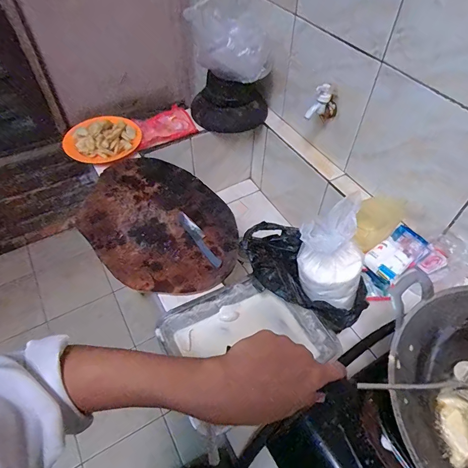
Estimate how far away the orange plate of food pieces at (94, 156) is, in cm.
98.9
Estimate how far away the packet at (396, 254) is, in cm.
72.8
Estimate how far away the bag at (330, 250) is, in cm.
56.8
